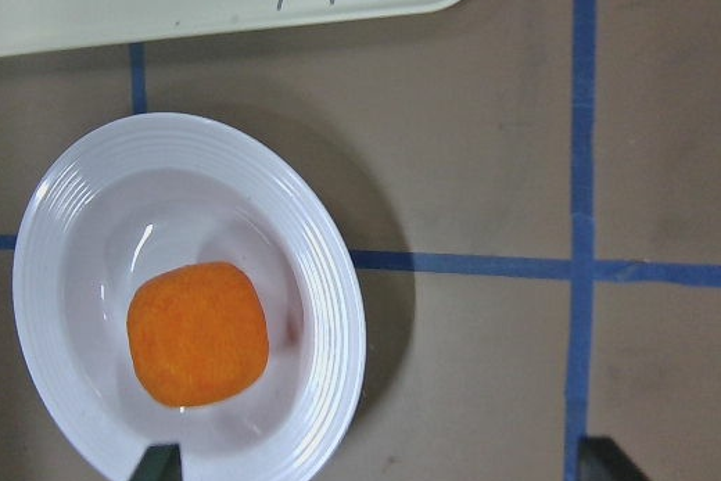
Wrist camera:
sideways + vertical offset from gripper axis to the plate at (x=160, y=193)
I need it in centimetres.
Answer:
You'd go 10.5 centimeters left and 5.1 centimeters up.
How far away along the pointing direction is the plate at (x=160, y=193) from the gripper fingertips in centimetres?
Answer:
Still 20.4 centimeters.
